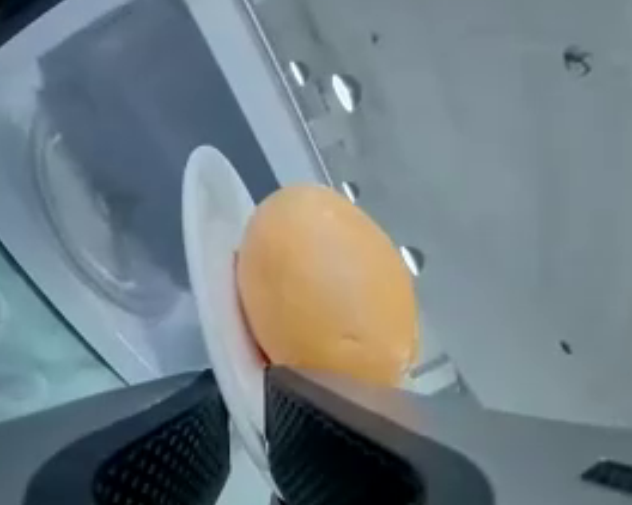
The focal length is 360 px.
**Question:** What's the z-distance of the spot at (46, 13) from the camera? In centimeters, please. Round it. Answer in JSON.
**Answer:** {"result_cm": 14}

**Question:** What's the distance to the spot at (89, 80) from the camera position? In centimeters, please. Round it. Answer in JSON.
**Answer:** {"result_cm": 18}

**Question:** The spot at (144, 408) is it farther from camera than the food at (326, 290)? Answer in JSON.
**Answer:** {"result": false}

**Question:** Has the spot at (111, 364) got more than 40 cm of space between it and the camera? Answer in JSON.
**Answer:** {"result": false}

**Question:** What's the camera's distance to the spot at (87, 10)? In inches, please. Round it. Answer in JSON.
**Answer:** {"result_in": 6}

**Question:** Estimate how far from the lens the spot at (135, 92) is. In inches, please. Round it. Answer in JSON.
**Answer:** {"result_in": 8}

